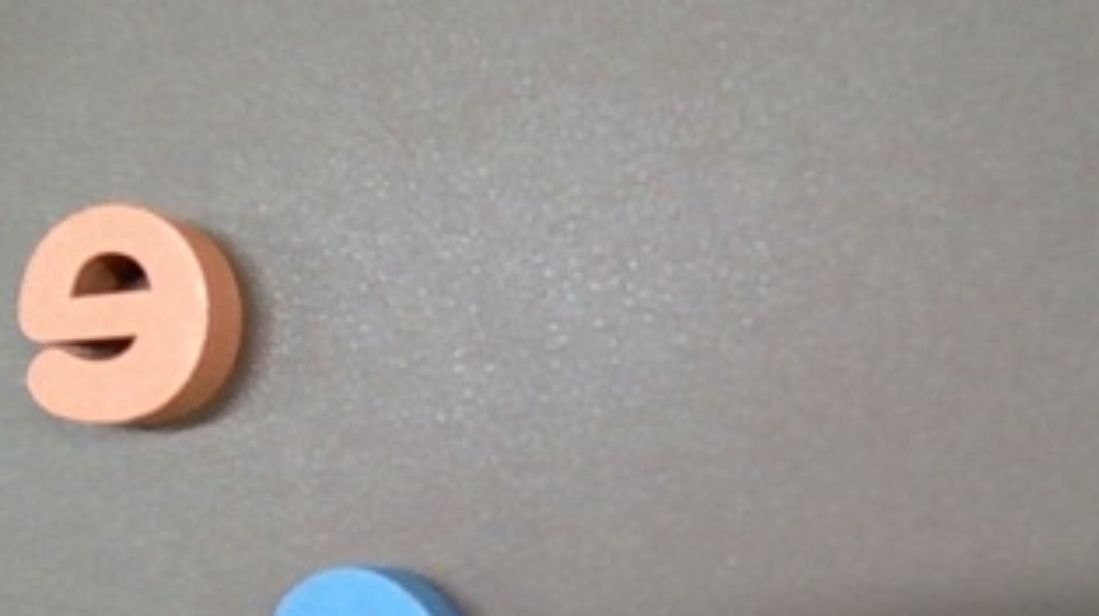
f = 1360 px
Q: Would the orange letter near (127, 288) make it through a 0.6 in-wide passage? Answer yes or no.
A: No
